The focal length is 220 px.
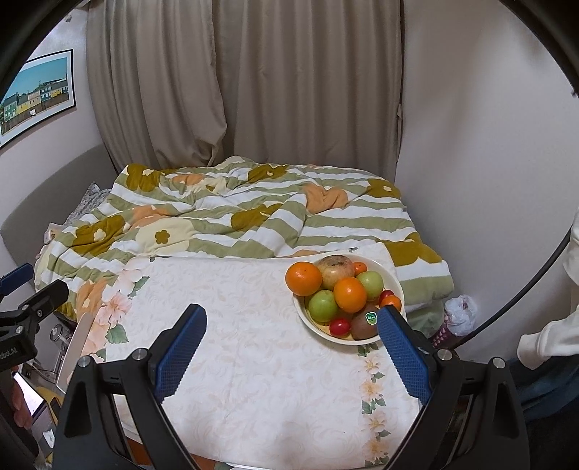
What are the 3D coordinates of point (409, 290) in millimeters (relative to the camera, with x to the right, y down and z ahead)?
(335, 123, 552)

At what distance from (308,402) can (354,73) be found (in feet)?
5.006

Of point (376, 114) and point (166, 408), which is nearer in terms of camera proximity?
point (166, 408)

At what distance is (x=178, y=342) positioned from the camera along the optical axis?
0.259 feet

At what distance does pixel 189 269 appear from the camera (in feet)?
1.522

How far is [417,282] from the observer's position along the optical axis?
551mm

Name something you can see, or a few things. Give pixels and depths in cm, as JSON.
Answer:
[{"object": "crumpled plastic bag", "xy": [459, 313], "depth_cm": 61.3}]

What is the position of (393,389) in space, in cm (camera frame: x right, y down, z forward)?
(15.8, 21.8, 26.1)

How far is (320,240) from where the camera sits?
0.809 metres

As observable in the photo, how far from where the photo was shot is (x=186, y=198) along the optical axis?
3.283 ft

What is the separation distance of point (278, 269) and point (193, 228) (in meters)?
0.542

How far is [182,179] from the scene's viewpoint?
1.085 meters

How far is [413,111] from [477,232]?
78.2 centimetres

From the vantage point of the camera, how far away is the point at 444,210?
0.811 metres

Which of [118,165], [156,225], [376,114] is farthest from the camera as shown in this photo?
[118,165]

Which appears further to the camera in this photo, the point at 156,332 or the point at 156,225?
the point at 156,225

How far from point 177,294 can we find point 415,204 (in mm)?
1194

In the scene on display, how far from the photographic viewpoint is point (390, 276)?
39.7cm
